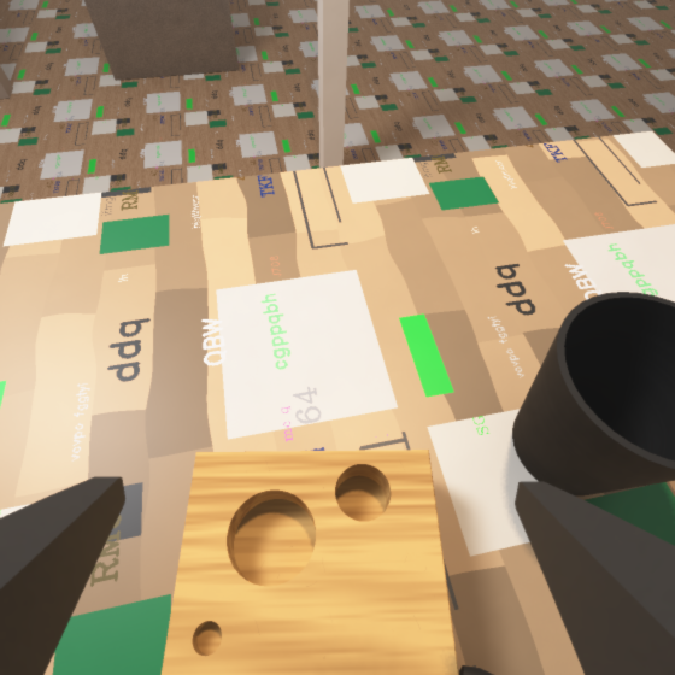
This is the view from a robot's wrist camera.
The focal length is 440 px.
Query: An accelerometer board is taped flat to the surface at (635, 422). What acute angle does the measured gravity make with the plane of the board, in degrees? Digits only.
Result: 8
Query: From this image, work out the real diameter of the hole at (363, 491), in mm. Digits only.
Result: 24
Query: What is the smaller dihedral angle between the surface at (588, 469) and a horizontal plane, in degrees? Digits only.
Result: 82
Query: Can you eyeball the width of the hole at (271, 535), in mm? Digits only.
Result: 37
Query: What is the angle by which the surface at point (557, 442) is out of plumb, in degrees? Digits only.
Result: 8
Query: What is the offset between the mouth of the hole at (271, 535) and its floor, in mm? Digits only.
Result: 17
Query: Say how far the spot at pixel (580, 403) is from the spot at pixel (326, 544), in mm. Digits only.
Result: 113
